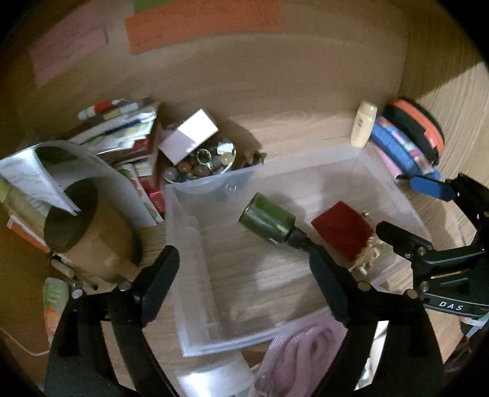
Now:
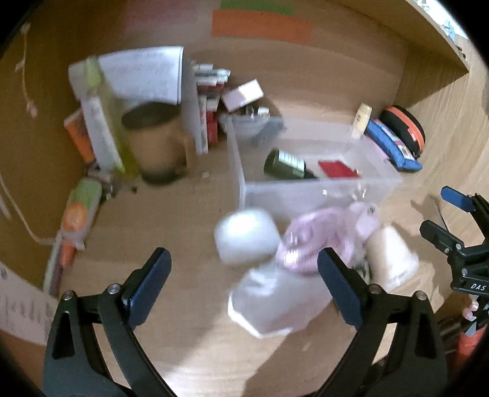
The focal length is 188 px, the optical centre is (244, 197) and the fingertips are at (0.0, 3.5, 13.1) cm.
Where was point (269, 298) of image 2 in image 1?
out of view
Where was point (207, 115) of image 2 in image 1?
[143, 184]
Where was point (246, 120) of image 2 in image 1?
[194, 185]
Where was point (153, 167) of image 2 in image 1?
[98, 273]
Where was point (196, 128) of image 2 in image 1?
[135, 202]
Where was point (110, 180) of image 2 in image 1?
[71, 275]
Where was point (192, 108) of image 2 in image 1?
[117, 183]
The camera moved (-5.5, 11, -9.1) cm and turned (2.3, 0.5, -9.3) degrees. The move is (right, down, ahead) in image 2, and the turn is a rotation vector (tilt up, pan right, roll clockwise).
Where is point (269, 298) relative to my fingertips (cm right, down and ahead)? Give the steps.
In image 1: out of view, so can't triangulate
Depth ≈ 11.6 cm
Right of the camera ≈ 1.7 cm
Down from the camera ≈ 7.0 cm
From the fingertips = (right, down, depth) − fingertips = (1.7, 7.0, 11.6) − (0.0, 3.5, 13.1) = (1.7, 3.5, -1.5) cm
Would closing now pinch that exact spot? no
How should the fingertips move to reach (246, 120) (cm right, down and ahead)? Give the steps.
In image 1: (194, 185)
Lens distortion: too large to triangulate
Depth ≈ 28.2 cm
Right of the camera ≈ 0.3 cm
Down from the camera ≈ -12.4 cm
From the fingertips = (right, down, depth) − fingertips = (0.3, -12.4, 28.2) − (0.0, 3.5, 13.1) = (0.3, -15.9, 15.1) cm
Would closing now pinch that exact spot? no
